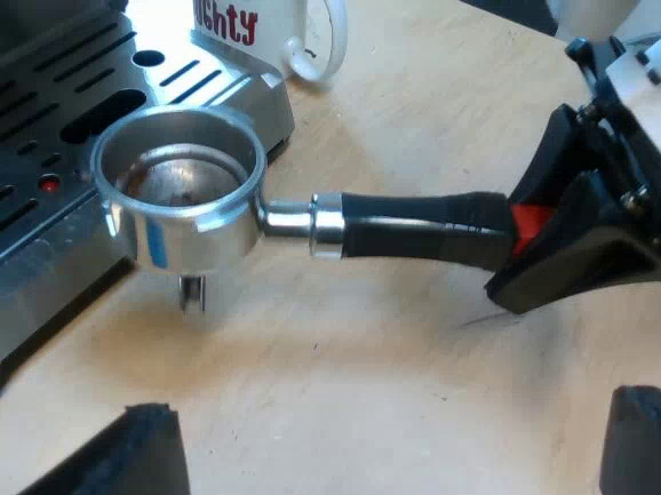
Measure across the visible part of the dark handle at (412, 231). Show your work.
Physical size ~ 6.9 cm
Edges: (344, 231), (515, 231)
Size in pixels = 515 - 344 = 171 px
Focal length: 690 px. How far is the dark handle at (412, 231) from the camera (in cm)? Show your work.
Distance from the camera = focal length * physical size / size in pixels = 690 * 6.9 / 171 = 27.8 cm
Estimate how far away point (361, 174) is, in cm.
46.3
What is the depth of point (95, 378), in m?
0.339
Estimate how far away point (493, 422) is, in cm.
35.3
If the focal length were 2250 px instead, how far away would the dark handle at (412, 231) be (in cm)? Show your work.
Distance from the camera = focal length * physical size / size in pixels = 2250 * 6.9 / 171 = 90.8 cm
